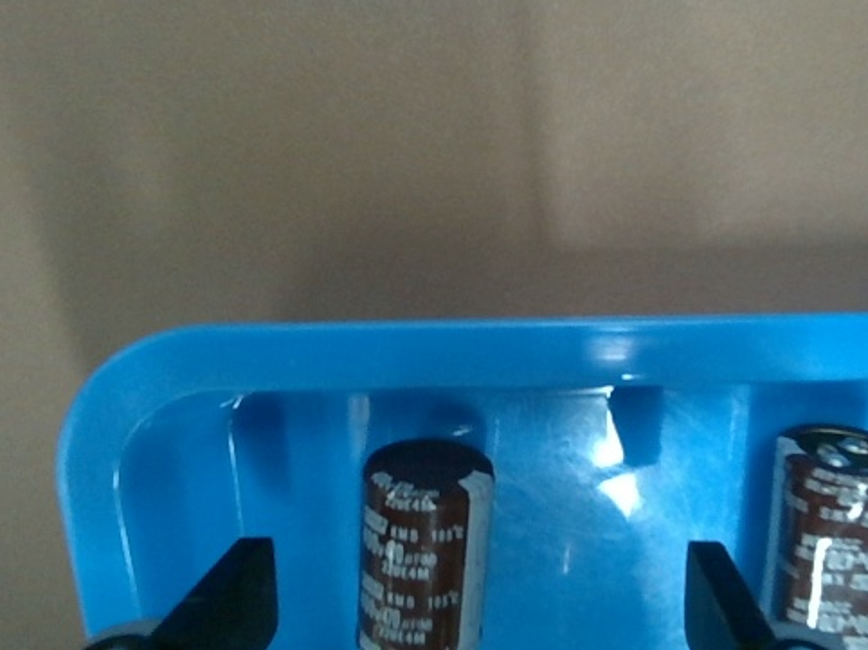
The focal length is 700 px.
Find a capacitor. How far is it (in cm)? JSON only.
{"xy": [429, 488], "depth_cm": 14.9}
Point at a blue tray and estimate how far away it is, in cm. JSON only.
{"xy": [213, 434], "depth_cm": 16.2}
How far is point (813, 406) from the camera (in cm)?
17.3
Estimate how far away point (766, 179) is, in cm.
16.0
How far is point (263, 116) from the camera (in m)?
0.154
